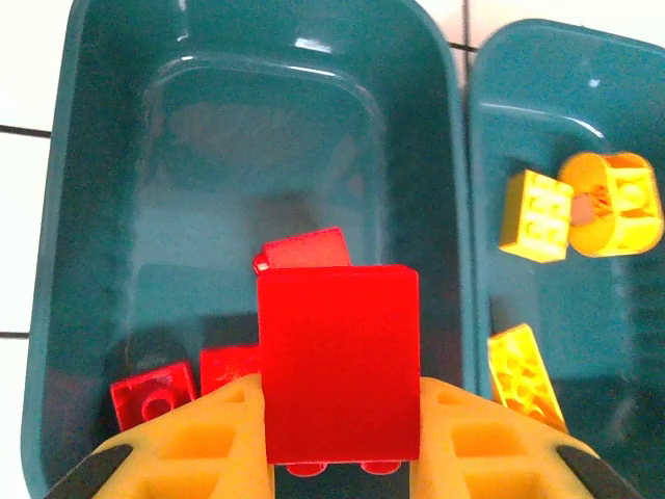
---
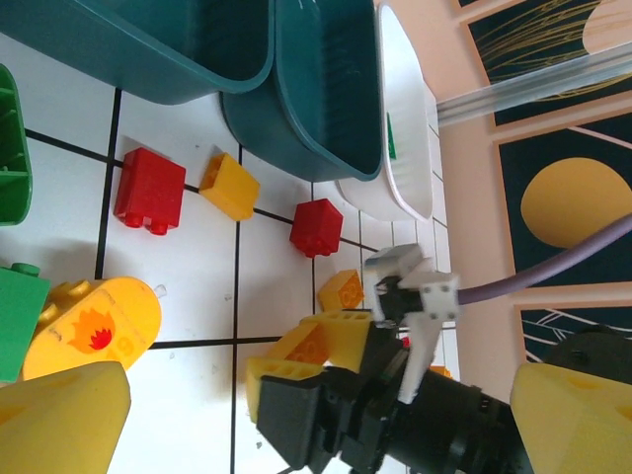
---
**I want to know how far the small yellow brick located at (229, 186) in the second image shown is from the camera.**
Roughly 268 millimetres from the viewpoint.

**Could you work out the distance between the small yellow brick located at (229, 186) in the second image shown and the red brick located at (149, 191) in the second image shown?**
63 millimetres or so.

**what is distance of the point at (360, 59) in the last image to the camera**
401 millimetres.

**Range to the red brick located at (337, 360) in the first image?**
71 millimetres or so.

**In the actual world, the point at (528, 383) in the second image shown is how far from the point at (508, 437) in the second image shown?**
Close to 134 millimetres.

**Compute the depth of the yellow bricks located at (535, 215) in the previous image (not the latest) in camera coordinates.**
The camera is 243 millimetres from the yellow bricks located at (535, 215) in the previous image (not the latest).

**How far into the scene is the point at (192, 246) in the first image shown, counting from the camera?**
I'd say 212 millimetres.

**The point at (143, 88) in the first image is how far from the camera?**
Estimated at 206 millimetres.

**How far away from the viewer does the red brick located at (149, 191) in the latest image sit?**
The depth is 215 millimetres.

